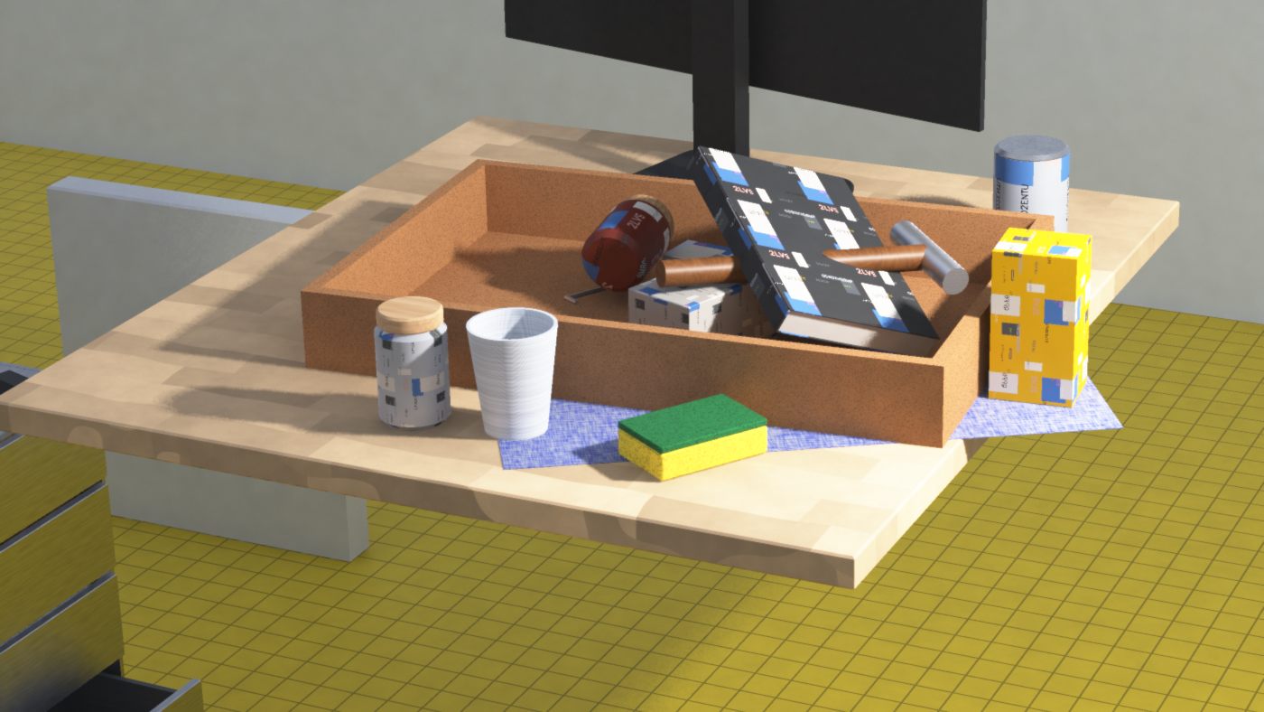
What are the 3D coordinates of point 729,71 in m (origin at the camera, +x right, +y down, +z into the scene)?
(0.101, -0.293, 3.028)

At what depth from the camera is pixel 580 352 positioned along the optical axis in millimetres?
2574

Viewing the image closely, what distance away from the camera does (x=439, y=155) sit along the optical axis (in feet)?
10.688

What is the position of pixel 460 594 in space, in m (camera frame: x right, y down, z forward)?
(-0.256, 0.354, 4.370)

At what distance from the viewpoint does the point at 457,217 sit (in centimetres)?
293.5

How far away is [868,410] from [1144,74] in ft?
9.506

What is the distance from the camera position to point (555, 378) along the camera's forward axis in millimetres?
2592

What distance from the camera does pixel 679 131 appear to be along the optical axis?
225.10 inches

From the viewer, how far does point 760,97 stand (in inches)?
220.91

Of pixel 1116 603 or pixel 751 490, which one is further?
pixel 1116 603

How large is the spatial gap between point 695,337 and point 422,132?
3522 millimetres

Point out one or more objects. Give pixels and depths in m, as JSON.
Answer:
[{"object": "can", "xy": [1032, 177], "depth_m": 2.863}, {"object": "hammer", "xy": [876, 258], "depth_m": 2.688}]

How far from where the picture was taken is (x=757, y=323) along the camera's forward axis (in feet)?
8.774

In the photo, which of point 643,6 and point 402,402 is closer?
point 402,402

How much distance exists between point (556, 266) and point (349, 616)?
1515 mm

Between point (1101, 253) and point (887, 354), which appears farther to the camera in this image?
point (1101, 253)

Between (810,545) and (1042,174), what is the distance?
2.262 feet

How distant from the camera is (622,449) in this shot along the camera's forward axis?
2473mm
